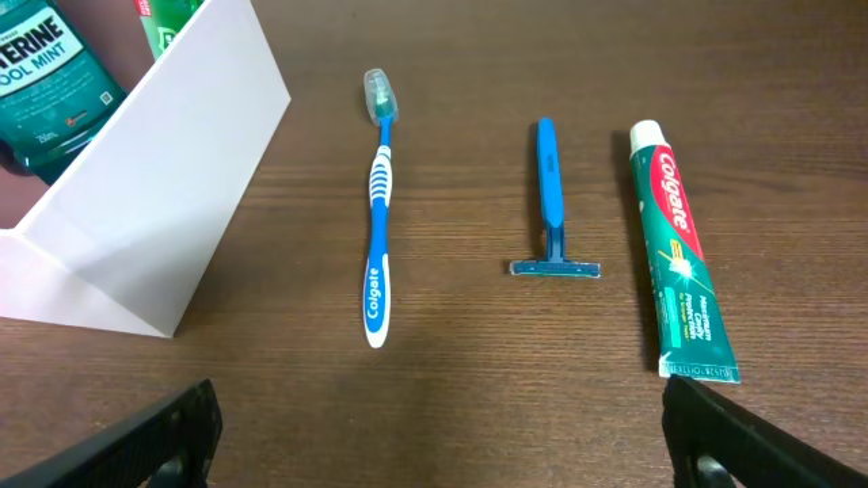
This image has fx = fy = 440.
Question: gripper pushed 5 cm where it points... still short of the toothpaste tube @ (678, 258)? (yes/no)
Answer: yes

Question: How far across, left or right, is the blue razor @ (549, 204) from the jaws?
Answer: 6.2 cm to the right

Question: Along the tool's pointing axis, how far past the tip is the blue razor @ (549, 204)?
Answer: 14.6 cm

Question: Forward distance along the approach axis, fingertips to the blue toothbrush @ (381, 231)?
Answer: 14.6 cm

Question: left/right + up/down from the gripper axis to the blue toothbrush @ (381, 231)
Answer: 2.7 cm to the left and 2.2 cm down

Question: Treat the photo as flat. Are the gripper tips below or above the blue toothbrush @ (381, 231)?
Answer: below

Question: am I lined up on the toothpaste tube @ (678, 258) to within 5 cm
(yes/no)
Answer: no

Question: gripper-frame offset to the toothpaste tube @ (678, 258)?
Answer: 11.6 cm to the right, 2.1 cm down and 11.3 cm forward

